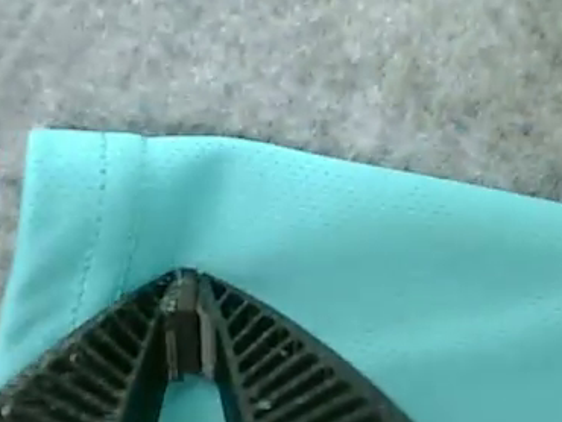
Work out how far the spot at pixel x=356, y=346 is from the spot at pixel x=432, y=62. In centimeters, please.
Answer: 5.2 cm
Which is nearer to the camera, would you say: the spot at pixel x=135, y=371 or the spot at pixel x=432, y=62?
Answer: the spot at pixel x=135, y=371
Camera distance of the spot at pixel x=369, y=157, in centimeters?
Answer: 12.5 cm
